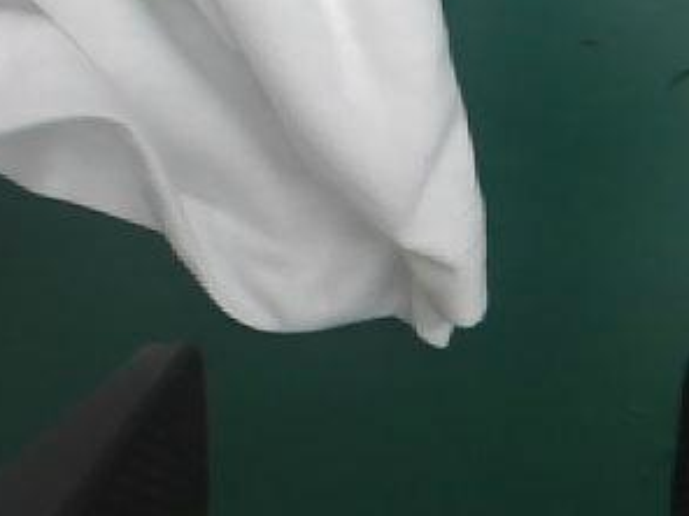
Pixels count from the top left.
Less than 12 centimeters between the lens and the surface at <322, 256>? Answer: No.
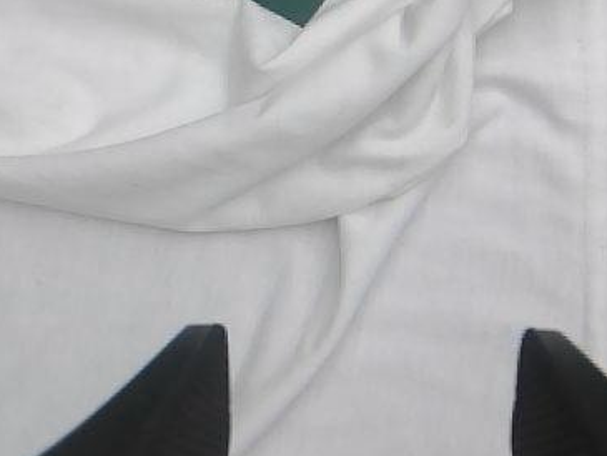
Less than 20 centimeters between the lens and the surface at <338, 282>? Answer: No.
